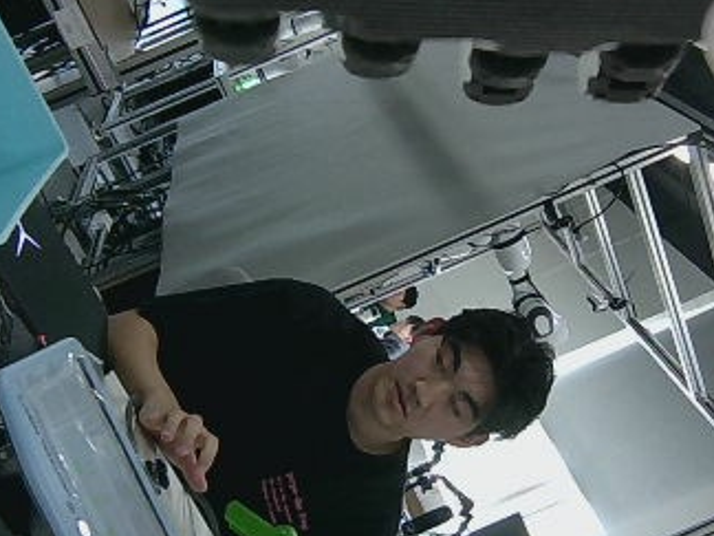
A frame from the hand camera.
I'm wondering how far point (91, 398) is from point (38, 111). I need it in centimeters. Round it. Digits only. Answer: 25
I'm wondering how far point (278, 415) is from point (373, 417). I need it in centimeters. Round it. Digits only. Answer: 14
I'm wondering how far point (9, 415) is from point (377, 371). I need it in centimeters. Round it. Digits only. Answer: 85
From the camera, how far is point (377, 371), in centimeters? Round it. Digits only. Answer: 152
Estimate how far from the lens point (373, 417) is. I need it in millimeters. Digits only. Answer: 1495
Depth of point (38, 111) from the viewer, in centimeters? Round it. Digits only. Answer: 75
